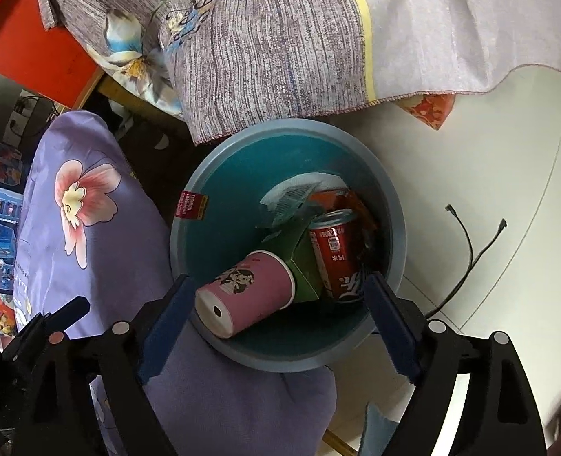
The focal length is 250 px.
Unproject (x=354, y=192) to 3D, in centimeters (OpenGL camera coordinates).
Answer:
(9.1, 4.4, -30.0)

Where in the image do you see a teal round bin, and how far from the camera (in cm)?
[242, 160], 27.2 cm

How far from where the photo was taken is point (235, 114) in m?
0.238

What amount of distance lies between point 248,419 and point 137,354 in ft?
0.507

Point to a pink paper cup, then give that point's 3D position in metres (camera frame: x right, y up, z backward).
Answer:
(247,295), at (-0.029, -0.060, -0.216)

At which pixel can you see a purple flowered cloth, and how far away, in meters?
(71,209), 0.233 meters

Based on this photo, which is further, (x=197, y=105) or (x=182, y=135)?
(x=182, y=135)

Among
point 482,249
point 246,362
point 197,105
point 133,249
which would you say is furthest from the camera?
point 482,249

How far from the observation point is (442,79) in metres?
0.210

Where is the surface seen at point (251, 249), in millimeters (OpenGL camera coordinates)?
(-42, -31, -362)

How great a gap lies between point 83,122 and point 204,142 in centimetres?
31.8

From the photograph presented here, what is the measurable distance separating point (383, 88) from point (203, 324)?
12.09 inches

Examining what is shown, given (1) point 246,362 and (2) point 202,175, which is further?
(2) point 202,175

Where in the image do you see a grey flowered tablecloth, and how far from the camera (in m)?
(283, 30), 0.191 m

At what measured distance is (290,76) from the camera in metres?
0.209

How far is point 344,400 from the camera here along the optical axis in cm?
54.8

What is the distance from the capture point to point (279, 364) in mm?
191

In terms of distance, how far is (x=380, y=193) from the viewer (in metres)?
0.184

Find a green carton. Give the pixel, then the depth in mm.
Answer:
[302,262], 269 mm

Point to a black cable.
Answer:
[471, 250]

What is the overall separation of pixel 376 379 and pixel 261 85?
2.205 feet

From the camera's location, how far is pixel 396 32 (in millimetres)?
186

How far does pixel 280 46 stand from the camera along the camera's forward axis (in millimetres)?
198
